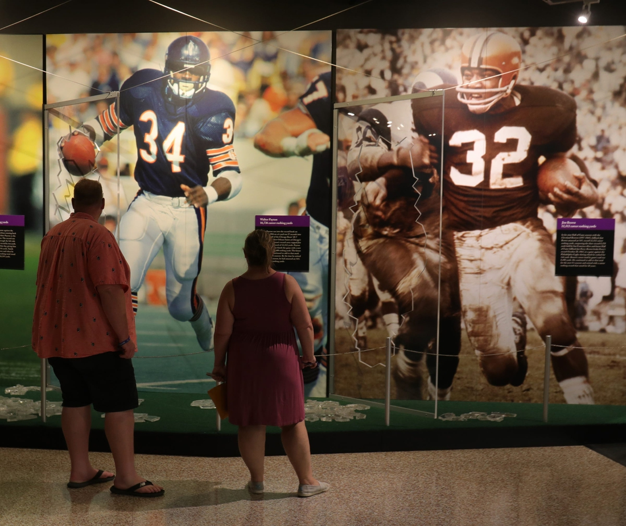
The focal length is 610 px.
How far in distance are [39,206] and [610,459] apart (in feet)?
17.2

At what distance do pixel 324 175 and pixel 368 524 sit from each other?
10.4 ft

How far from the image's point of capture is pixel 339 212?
5.24 meters

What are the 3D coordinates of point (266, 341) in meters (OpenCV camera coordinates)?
(-0.25, 0.42, 3.26)

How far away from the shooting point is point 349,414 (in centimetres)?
475

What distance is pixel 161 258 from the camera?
18.3 feet

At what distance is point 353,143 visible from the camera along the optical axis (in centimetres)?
511

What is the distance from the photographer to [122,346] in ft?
10.6

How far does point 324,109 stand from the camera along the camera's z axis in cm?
540

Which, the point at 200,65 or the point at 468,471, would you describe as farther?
the point at 200,65

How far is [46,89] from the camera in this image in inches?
222

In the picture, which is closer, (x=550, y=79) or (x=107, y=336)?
(x=107, y=336)

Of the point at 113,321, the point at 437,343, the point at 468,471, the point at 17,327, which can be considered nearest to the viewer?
the point at 113,321

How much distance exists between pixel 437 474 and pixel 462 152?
2.93 metres

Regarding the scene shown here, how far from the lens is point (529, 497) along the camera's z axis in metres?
3.45

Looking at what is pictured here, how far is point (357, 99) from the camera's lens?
5211 mm

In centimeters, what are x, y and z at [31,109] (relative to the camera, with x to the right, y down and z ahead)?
(-263, -143, 568)

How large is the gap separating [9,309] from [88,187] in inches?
118

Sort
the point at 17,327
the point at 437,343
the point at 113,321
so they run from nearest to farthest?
1. the point at 113,321
2. the point at 437,343
3. the point at 17,327

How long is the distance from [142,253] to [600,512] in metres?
4.11

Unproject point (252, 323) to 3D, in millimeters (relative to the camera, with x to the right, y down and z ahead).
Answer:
(-325, 322, 3260)

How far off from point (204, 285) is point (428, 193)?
7.06ft
